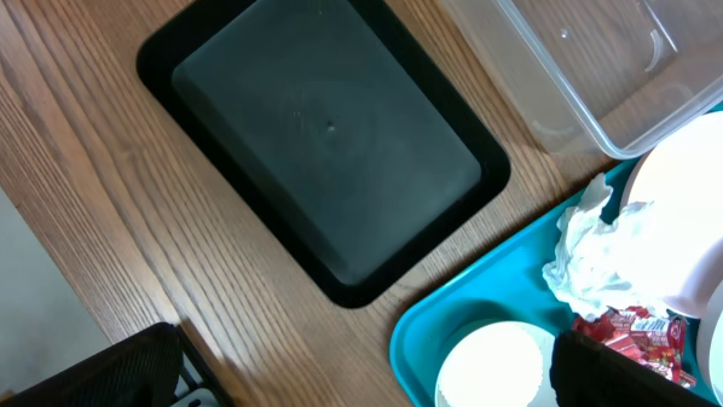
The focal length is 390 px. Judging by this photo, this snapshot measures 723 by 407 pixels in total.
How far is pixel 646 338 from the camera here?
1.120 feet

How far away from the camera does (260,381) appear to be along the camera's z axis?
1.156 ft

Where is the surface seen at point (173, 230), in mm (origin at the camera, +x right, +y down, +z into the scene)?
(-165, 23, 346)

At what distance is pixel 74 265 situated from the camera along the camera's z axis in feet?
1.124

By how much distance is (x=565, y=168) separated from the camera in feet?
1.184

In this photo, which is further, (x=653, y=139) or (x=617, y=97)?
(x=617, y=97)

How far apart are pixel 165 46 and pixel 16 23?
0.404 feet

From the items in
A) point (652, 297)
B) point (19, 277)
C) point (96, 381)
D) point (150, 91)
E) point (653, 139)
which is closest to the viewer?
point (96, 381)

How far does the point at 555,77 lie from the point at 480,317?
21.4 cm

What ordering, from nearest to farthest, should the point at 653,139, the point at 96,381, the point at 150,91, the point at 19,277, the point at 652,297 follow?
the point at 96,381 → the point at 653,139 → the point at 652,297 → the point at 150,91 → the point at 19,277

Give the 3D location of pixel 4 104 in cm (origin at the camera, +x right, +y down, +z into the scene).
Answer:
(-30.4, -8.4, 33.7)

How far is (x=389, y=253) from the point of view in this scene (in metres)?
0.354

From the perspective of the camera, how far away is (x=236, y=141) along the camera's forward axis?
1.137 ft

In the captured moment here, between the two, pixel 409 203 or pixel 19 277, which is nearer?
pixel 409 203

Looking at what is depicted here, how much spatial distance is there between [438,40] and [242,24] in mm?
174

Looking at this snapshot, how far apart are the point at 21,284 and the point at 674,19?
2.287 feet

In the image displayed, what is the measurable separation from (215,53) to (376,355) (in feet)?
1.001

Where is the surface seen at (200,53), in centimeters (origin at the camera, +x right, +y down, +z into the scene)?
(-14.1, -13.1, 34.4)

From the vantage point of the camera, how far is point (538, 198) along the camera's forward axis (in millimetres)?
360

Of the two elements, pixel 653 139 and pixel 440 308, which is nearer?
pixel 653 139

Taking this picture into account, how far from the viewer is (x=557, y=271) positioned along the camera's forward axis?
1.117 ft

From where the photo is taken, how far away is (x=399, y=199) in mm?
353

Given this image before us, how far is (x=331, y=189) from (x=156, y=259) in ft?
0.544
